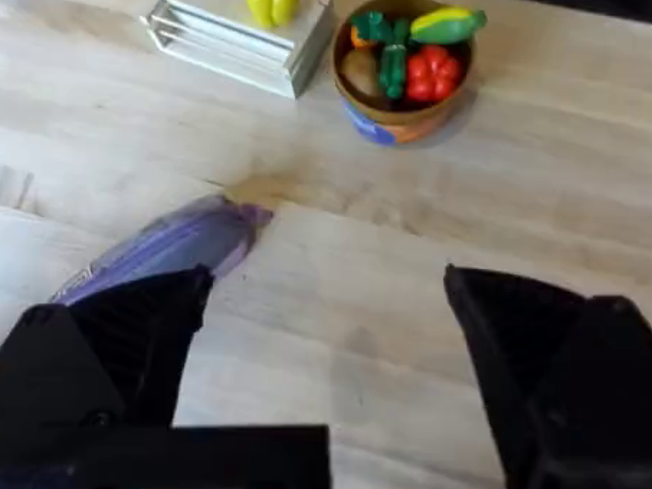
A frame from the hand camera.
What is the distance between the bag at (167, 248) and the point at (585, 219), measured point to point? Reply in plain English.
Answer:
It comes to 42.6cm.
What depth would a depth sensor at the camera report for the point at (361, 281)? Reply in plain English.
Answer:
Roughly 55.3cm from the viewpoint.
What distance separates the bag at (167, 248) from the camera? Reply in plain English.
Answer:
50.5cm, roughly.
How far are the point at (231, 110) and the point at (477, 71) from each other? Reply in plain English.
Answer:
Close to 28.6cm.
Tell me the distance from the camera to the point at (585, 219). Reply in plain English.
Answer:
I'd estimate 55.1cm.
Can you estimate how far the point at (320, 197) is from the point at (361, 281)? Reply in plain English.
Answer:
The distance is about 10.3cm.
